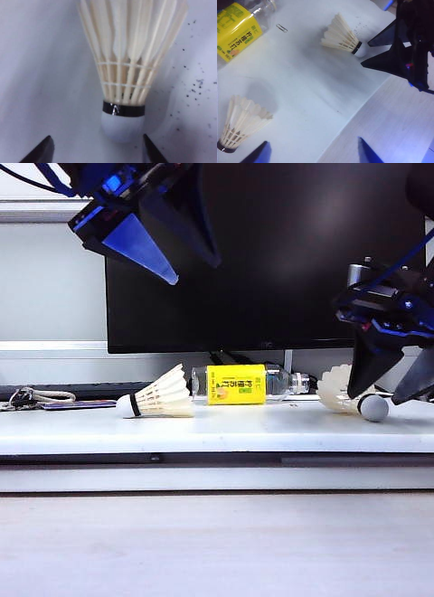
**Question:** how much sideways and how much vertical for the gripper to target the shuttlecock seen at (129, 59)
Give it in meters. Return JSON. Use signs: + is right and down.
**Answer:** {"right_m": 0.016, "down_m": -0.033}

**Question:** Quick check: fingertips to the shuttlecock seen at (129, 59), along the approach axis, how far? Give it in meters. Return JSON.
**Answer:** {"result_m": 0.024}

